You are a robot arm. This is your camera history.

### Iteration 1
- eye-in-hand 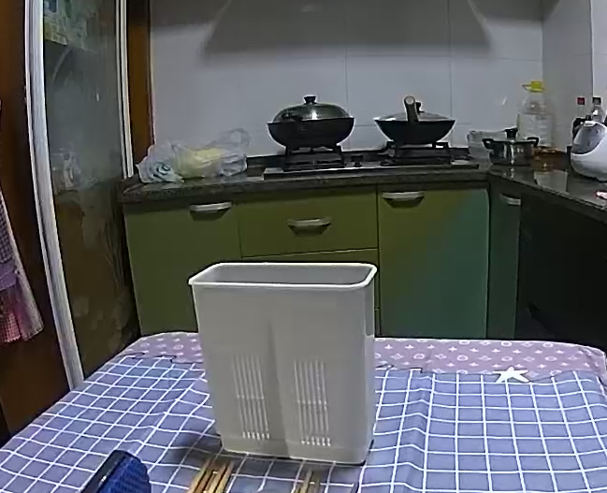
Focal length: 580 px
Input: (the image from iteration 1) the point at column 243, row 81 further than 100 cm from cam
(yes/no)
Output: Yes
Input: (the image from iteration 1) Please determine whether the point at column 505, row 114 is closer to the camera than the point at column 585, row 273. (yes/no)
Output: No

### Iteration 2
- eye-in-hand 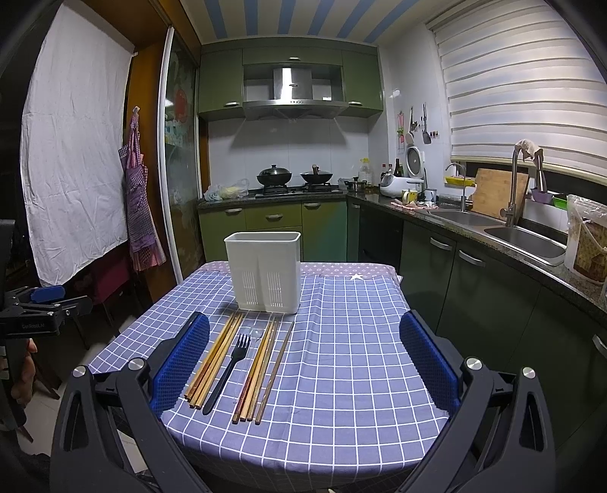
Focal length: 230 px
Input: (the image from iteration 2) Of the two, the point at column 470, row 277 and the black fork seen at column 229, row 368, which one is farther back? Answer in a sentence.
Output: Of the point at column 470, row 277 and the black fork seen at column 229, row 368, the one with the larger depth is the point at column 470, row 277.

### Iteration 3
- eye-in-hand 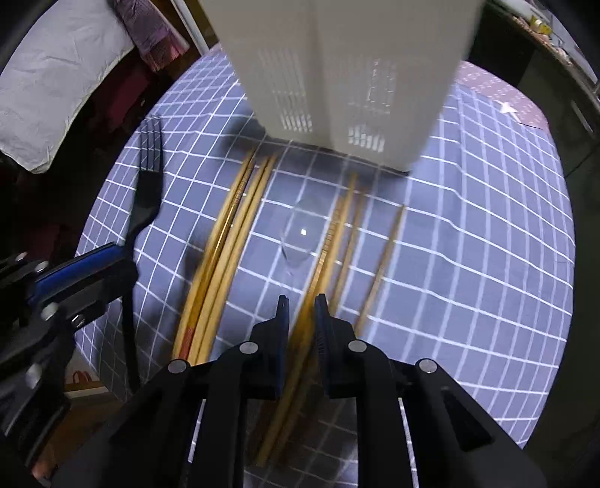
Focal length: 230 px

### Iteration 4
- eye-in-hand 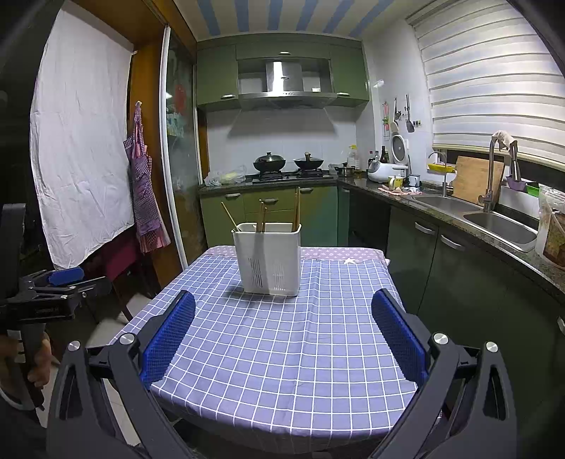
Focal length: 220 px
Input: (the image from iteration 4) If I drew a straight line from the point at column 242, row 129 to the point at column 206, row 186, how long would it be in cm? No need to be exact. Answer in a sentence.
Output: The point at column 242, row 129 and the point at column 206, row 186 sit about 78 cm from each other.
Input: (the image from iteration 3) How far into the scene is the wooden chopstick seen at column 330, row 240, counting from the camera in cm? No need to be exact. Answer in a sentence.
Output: Measured from the camera, the wooden chopstick seen at column 330, row 240 is 16 cm away.
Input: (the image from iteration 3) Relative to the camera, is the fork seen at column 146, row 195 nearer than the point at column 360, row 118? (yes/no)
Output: Yes
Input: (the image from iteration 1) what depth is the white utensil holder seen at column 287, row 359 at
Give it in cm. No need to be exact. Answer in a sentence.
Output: Relative to the camera, the white utensil holder seen at column 287, row 359 sits at a depth of 45 cm.
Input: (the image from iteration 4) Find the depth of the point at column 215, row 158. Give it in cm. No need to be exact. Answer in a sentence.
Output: Along the camera's viewing axis, the point at column 215, row 158 is 227 cm out.
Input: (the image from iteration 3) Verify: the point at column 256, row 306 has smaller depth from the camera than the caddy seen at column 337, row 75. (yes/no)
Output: No
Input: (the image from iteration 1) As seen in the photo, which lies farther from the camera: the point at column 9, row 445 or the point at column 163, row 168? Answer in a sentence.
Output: Between the point at column 9, row 445 and the point at column 163, row 168, the more distant from the lens is the point at column 163, row 168.
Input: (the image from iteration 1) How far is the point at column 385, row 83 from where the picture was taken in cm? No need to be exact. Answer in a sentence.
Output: The camera is separated from the point at column 385, row 83 by 239 cm.
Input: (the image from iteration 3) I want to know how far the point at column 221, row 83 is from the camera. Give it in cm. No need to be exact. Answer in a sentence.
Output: The range from the camera to the point at column 221, row 83 is 24 cm.
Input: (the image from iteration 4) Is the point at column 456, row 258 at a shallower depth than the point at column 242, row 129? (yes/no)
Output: Yes
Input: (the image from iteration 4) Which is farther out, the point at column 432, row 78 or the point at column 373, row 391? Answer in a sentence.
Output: Comparing the point at column 432, row 78 with the point at column 373, row 391, the object at greater depth is the point at column 432, row 78.
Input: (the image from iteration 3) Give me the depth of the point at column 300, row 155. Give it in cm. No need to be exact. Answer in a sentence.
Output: In camera coordinates, the point at column 300, row 155 has a depth of 18 cm.
